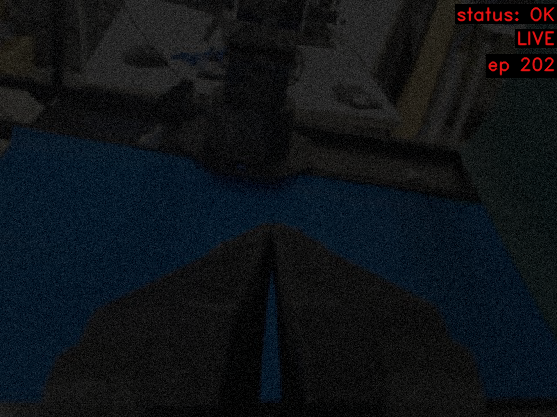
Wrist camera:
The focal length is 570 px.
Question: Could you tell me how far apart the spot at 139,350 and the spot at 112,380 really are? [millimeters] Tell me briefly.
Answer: It's about 5 millimeters.

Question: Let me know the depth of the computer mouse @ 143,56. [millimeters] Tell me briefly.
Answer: It's 1194 millimeters away.

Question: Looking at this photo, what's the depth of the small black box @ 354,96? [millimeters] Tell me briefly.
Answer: The depth is 1197 millimeters.

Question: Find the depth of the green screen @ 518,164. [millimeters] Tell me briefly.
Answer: Depth: 753 millimeters.

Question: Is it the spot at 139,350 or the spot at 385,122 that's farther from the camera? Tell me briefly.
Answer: Farther: the spot at 385,122

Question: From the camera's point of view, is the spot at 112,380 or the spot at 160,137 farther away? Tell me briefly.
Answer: The spot at 160,137.

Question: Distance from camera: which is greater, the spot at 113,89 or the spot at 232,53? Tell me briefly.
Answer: The farther one is the spot at 113,89.

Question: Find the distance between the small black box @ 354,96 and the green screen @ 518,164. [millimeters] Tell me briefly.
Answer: Around 506 millimeters, point to point.

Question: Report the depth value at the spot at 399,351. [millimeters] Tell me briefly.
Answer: Roughly 79 millimeters from the viewpoint.

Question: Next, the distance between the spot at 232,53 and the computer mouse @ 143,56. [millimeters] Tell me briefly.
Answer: That's roughly 521 millimeters.

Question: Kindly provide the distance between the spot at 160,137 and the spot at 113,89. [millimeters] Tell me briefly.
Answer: About 308 millimeters apart.

